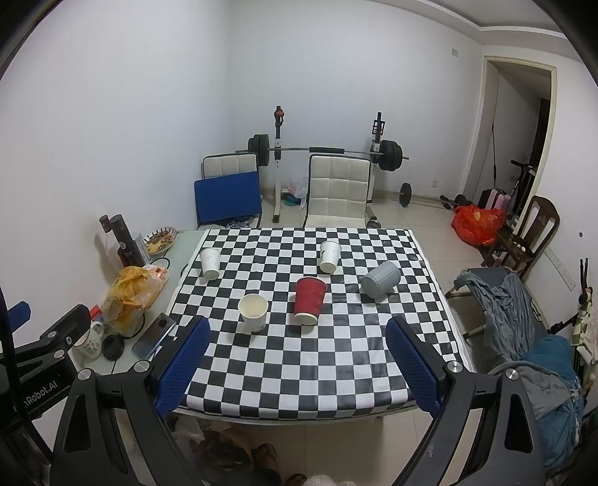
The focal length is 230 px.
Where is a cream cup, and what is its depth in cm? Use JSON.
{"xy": [253, 310], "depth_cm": 56.4}
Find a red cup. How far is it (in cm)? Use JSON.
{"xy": [309, 299], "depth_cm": 60.9}
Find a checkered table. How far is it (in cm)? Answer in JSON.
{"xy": [299, 366], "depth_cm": 53.2}
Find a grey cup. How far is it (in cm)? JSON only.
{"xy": [380, 279], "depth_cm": 65.7}
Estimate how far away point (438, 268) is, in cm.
184.9
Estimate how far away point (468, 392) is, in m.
0.056
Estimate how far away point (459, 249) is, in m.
2.070
